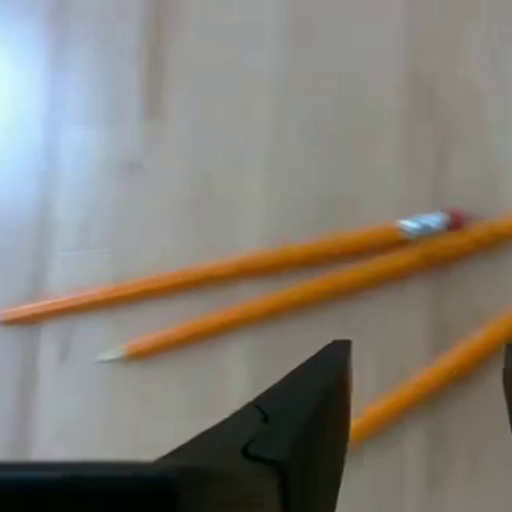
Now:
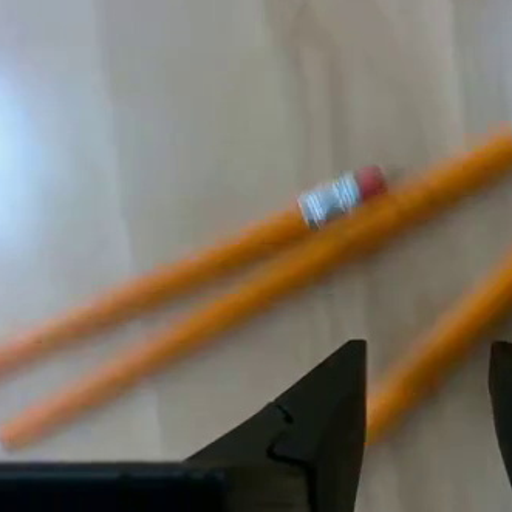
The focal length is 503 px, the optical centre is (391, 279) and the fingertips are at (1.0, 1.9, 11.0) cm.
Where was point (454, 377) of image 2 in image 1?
[484, 369]
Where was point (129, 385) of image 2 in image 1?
[230, 332]
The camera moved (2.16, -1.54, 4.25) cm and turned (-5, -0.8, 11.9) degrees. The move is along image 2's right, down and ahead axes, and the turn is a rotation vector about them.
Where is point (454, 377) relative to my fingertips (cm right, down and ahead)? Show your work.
Match in image 1: (484, 369)
Lens distortion: small
Without the rotation = (484, 369) rotated by (5, 0.8, -11.9) degrees = (502, 303)
Parallax in y = 303 − 377 = -74 px
Pixels from centre = 303 − 279 = 24 px
Depth = (focal length × move down − pixels from centre × move ahead) / parallax = (503 × (-1.54) − 24 × 4.25) / (-74) = (-774.62 − 102) / (-74) = -876.62 / (-74) = 11.8 cm
Right of the camera = (x − centre x) × depth / focal length = (454 − 391) × 11.8 / 503 = 1.5 cm
Down from the camera = (y − centre y) × depth / focal length = (377 − 279) × 11.8 / 503 = 2.3 cm
Offset = (right, down, depth) − fingertips = (1.5, 2.3, 11.8) − (1.0, 1.9, 11.0) = (0.5, 0.4, 0.8) cm
Between the fingers? maybe
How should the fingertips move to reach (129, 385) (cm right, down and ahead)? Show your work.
Match in image 1: (230, 332)
Lens distortion: small
Without the rotation = (230, 332) rotated by (5, 0.8, -11.9) degrees = (249, 319)
Parallax in x = 249 − 129 = 120 px
Pixels from centre = 249 − 391 = -142 px
Depth = (focal length × move right − pixels from centre × move ahead) / parallax = (503 × 2.16 − (-142) × 4.25) / 120 = (1086.48 − (-603.5)) / 120 = 1689.98 / 120 = 14.1 cm
Right of the camera = (x − centre x) × depth / focal length = (129 − 391) × 14.1 / 503 = -7.3 cm
Down from the camera = (y − centre y) × depth / focal length = (385 − 279) × 14.1 / 503 = 3.0 cm
Offset = (right, down, depth) − fingertips = (-7.3, 3.0, 14.1) − (1.0, 1.9, 11.0) = (-8.3, 1.1, 3.1) cm
Between the fingers? no
